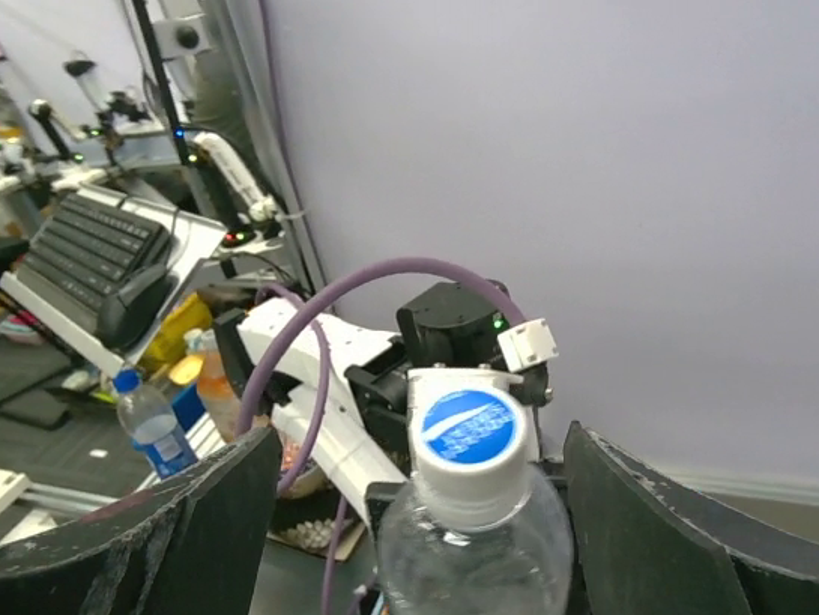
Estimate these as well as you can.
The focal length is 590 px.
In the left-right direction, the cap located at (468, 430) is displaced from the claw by 12 mm right.
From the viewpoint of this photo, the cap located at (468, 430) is 153 mm away.
